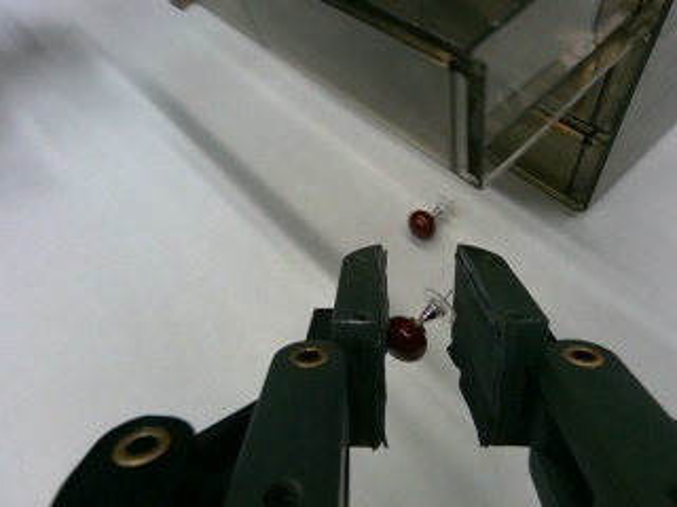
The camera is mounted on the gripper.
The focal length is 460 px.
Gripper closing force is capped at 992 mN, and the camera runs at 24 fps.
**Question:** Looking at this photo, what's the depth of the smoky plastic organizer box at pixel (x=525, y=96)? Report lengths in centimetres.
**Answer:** 8.8 cm

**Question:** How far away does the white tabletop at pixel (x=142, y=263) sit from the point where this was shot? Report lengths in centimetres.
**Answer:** 19.2 cm

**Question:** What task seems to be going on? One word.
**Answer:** Grasping

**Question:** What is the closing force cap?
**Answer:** The closing force is capped at 992 mN.

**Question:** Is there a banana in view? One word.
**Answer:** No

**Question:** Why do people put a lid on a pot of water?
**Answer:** So it boils faster

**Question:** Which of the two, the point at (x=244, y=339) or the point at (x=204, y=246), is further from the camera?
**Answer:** The point at (x=204, y=246)

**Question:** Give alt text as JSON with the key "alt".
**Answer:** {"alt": "A dark gripper reaching around one of two red bead earrings on a white surface, near a smoky clear plastic box"}

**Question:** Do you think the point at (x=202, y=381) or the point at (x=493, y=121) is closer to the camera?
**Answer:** The point at (x=493, y=121)

